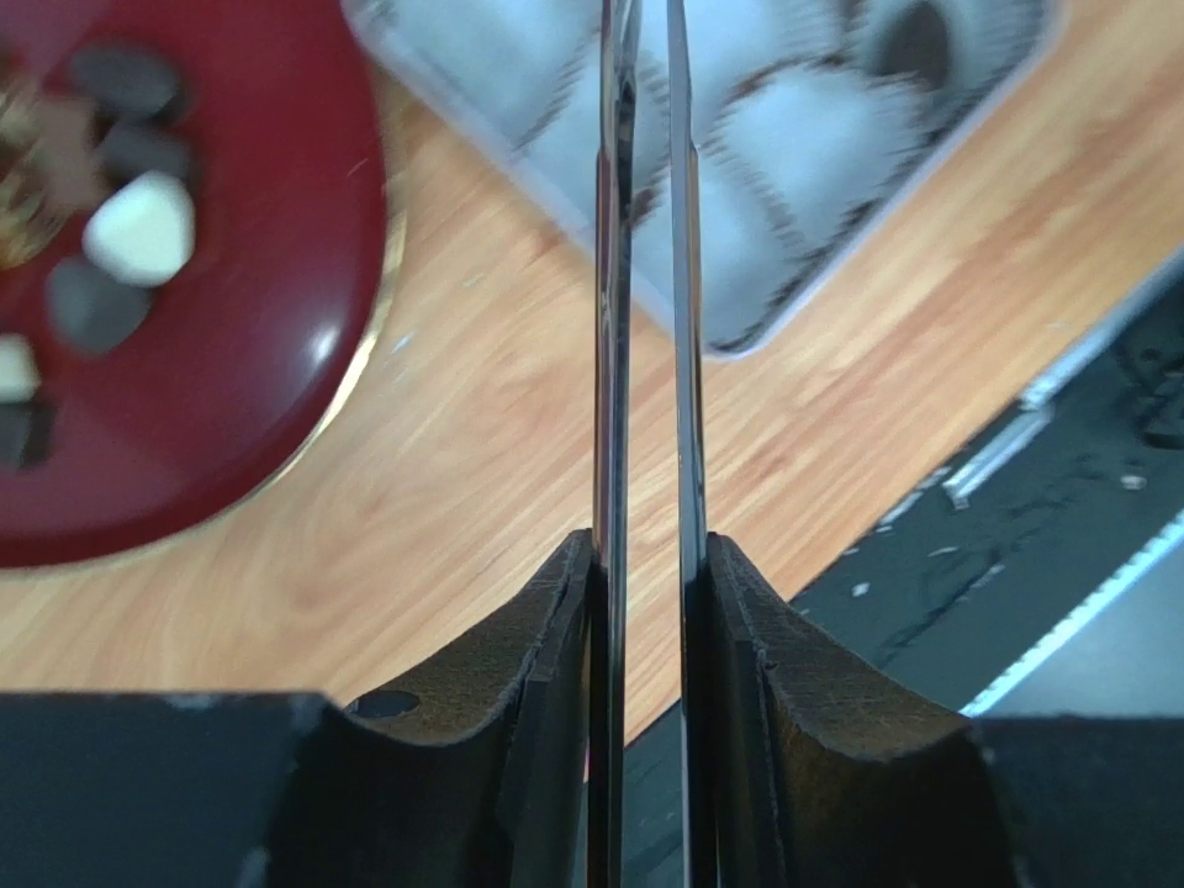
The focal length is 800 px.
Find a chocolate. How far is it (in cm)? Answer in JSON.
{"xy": [143, 226], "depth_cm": 27.7}
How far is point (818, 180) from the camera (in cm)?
31.0
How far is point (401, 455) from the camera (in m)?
0.34
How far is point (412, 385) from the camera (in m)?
0.33
